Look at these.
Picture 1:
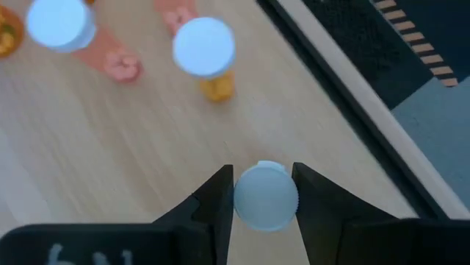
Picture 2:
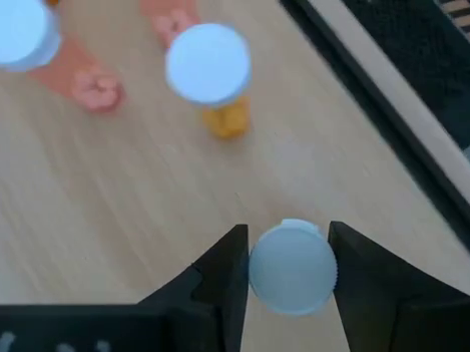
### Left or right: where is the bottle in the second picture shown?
left

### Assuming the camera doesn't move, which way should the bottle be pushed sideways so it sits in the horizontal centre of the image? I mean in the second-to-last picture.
right

